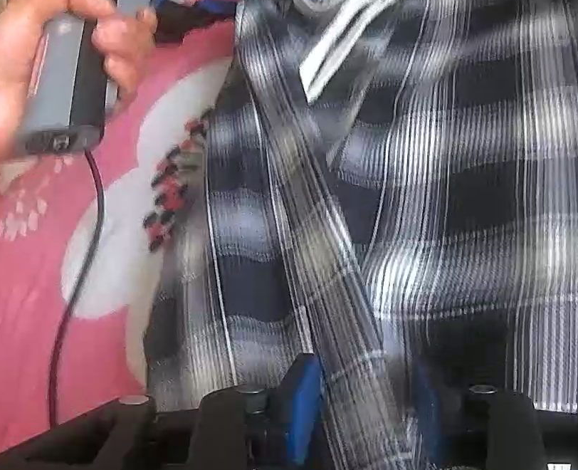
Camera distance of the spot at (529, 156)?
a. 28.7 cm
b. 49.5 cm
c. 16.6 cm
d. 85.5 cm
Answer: c
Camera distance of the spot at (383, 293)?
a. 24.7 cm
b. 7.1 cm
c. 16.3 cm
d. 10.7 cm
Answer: c
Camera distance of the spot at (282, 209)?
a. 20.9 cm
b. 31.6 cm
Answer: a
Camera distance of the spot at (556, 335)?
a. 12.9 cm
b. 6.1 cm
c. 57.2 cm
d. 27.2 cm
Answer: a
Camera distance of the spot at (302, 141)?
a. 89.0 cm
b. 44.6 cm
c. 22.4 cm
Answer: c
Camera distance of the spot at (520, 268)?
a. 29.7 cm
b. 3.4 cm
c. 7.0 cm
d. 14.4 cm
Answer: d
